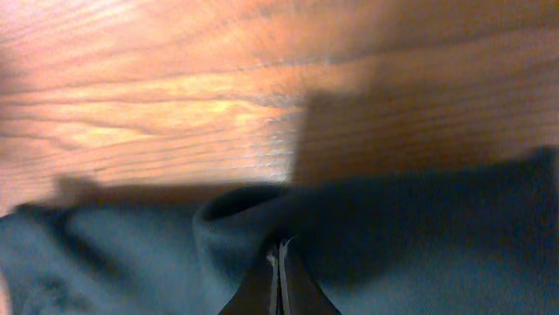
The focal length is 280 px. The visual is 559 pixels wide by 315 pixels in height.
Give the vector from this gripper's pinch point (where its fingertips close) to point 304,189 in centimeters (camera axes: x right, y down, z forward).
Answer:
(1.5, -1.7, 5.5)

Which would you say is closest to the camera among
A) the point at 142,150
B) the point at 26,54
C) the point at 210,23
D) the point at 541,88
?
the point at 541,88

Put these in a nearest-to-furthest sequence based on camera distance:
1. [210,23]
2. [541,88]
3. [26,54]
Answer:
[541,88] < [210,23] < [26,54]

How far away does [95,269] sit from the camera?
19.3 centimetres

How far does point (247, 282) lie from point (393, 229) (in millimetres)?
82

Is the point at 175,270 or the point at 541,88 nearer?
the point at 541,88

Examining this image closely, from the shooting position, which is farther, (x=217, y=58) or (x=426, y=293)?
(x=217, y=58)

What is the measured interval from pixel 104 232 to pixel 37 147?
104mm

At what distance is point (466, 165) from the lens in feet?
0.398

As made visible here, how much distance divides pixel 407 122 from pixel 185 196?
134 mm

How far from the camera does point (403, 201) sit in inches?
4.79

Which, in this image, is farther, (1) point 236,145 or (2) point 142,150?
(2) point 142,150

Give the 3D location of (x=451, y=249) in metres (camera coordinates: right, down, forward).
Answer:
(0.073, 0.039, 0.117)

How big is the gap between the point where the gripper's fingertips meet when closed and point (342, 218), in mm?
45

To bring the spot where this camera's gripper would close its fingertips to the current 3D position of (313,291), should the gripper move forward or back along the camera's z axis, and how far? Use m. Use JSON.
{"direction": "back", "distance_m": 0.034}

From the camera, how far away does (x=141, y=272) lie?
0.180m

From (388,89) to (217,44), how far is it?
93mm

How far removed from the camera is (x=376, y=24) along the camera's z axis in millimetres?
126

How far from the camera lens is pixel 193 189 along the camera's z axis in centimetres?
17.6

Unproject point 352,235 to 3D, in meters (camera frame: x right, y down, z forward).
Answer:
(0.034, 0.036, 0.127)

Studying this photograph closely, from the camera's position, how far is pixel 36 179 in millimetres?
234

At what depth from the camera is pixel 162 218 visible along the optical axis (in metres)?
0.177

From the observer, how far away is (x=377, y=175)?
135mm

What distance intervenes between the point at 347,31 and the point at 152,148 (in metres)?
0.136

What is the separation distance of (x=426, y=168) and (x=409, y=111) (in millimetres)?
27

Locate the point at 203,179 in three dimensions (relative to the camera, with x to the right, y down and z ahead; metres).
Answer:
(-0.045, 0.014, 0.172)

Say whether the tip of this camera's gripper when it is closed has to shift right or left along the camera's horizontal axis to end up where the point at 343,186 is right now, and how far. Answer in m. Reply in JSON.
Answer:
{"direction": "right", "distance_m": 0.031}
